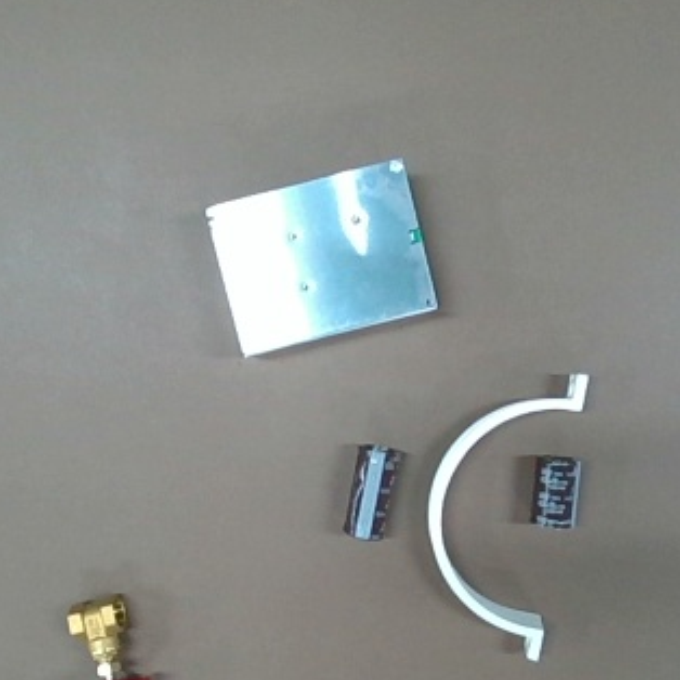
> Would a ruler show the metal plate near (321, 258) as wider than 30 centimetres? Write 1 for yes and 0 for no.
0
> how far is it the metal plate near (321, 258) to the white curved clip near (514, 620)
27.8 centimetres.
